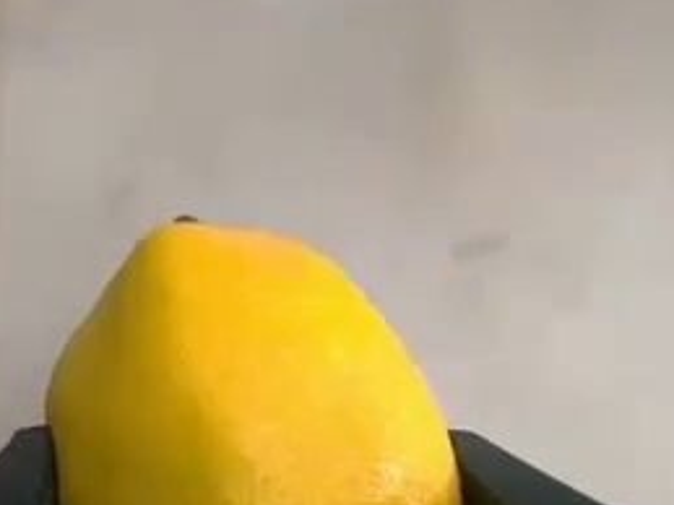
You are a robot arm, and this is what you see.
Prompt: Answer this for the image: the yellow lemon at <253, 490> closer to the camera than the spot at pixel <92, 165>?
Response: yes

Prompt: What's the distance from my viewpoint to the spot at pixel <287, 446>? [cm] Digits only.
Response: 8.4

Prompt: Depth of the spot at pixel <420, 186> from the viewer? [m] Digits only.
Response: 0.170

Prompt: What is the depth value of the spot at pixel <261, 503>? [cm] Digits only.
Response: 8.1

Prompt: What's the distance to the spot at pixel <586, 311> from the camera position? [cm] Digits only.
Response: 16.6

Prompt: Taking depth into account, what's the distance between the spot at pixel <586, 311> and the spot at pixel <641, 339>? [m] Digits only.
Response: 0.011

